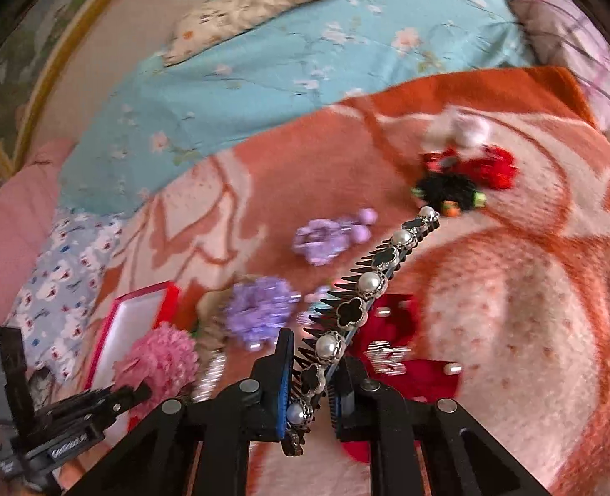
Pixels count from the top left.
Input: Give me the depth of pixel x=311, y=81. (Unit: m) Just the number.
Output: 0.434
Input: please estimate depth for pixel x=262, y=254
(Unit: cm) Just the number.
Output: 34.9
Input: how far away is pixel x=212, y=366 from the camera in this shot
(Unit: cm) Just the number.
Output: 24.1
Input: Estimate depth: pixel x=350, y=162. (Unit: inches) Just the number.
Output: 13.8
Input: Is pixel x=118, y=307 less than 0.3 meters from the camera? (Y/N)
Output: N
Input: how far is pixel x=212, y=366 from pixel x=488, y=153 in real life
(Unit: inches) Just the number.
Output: 14.6
